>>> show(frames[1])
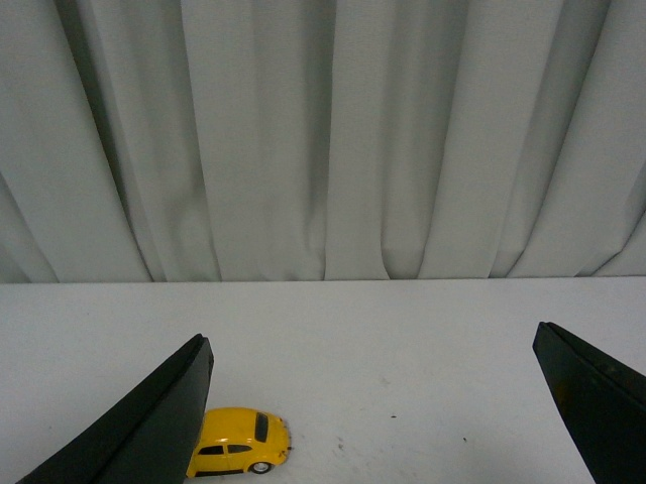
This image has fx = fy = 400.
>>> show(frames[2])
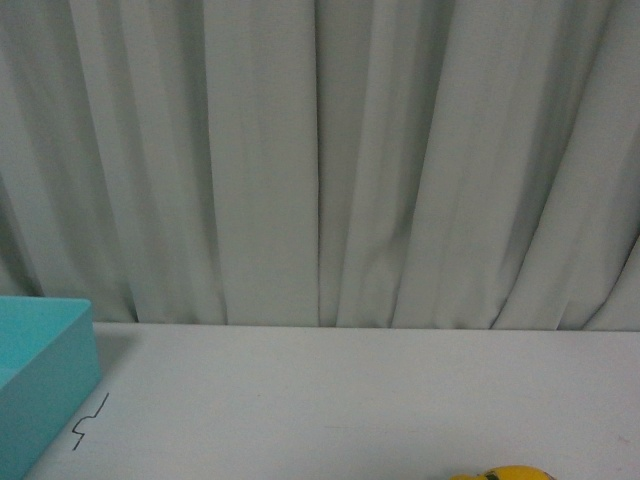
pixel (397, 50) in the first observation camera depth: 36.4 cm
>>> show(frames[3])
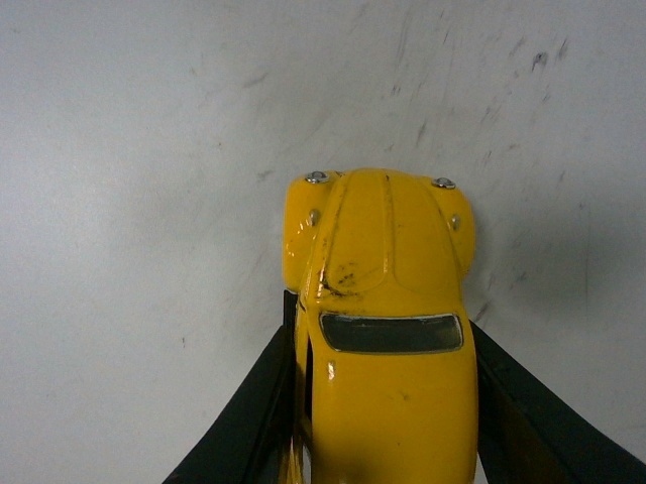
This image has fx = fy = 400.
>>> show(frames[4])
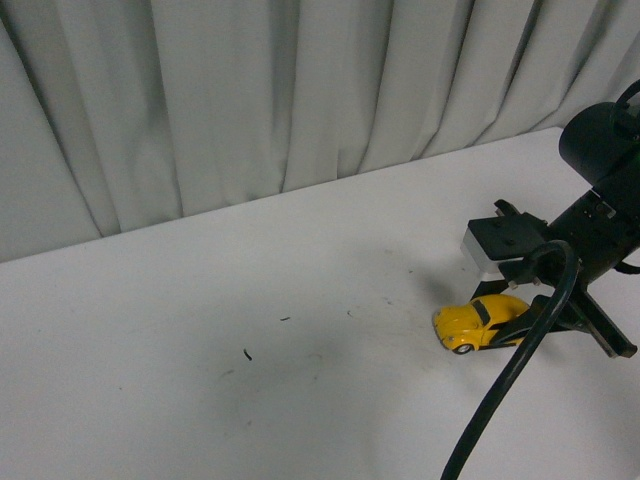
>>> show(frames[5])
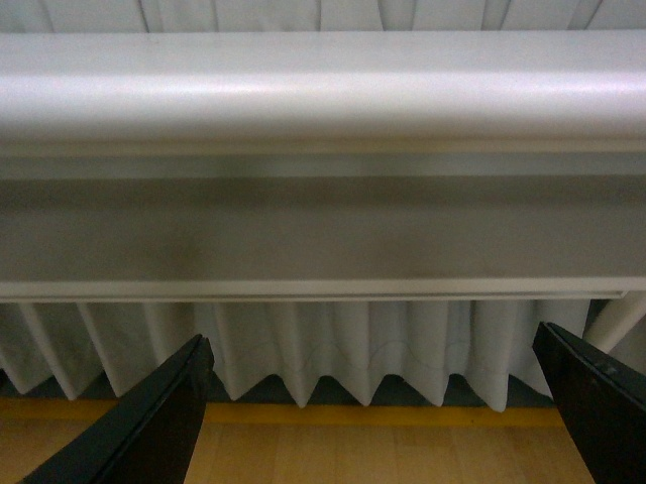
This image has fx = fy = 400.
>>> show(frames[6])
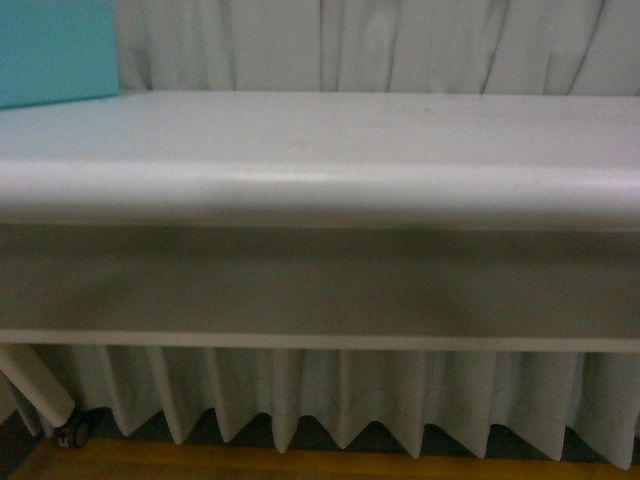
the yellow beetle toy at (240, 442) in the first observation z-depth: 30.1 cm
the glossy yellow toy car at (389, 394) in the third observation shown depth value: 7.2 cm
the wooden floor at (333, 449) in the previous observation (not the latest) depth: 77.9 cm
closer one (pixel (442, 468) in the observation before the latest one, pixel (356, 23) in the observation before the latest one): Pixel (356, 23) in the observation before the latest one
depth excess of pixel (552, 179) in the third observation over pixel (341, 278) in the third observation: 3.0 cm
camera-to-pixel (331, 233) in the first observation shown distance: 46.9 cm
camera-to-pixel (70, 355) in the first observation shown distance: 42.0 cm
